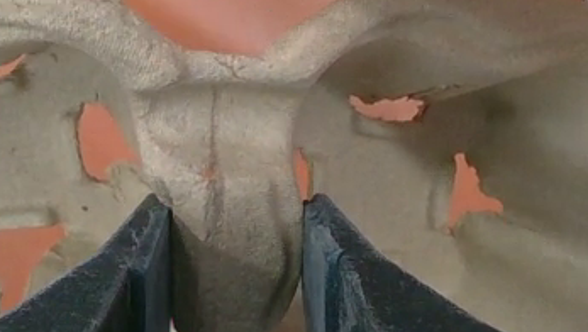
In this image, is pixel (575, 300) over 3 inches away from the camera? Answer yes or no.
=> Yes
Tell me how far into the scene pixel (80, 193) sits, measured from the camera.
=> About 6.6 inches
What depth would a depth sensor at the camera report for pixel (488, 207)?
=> About 6.8 inches
